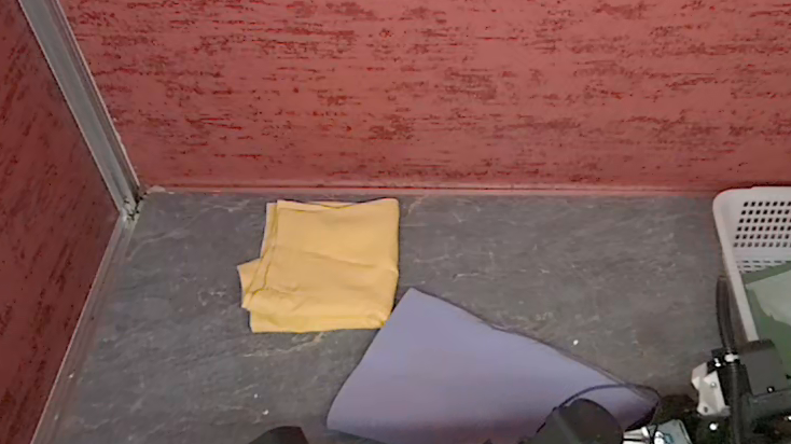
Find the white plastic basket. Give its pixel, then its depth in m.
(754, 227), 1.144 m
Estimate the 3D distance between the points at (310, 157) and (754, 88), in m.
0.678
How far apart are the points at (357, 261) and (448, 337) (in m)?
0.187
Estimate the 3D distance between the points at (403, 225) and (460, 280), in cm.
13.5
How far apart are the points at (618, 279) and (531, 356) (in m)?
0.206
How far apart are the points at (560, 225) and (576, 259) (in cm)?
7.3
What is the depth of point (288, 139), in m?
1.204
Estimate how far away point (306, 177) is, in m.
1.270
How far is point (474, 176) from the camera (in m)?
1.270
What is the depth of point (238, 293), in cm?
109.5
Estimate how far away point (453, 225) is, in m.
1.213
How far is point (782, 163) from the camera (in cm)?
124.5
